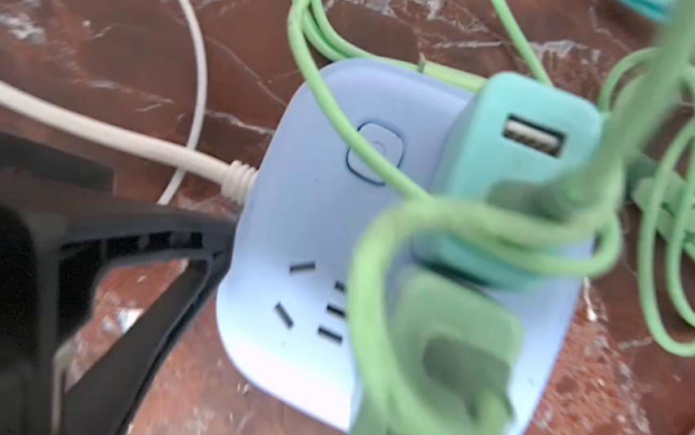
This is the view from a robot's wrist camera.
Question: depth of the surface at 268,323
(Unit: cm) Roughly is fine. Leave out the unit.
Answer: 16

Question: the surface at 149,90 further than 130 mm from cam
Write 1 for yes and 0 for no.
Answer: 1

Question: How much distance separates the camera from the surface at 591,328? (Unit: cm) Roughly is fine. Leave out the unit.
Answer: 19

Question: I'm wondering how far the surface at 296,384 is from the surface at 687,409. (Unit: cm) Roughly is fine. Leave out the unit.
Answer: 13

